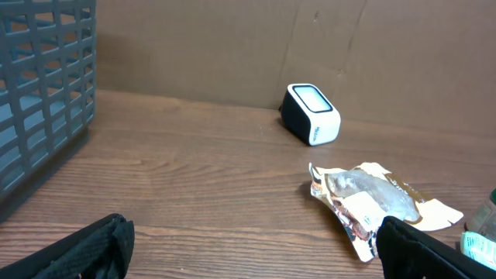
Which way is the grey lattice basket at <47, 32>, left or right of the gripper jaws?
left
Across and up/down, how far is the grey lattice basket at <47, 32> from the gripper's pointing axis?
8.0in to the left, 2.3in up
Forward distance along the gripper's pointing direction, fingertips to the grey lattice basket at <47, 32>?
about 8.1in
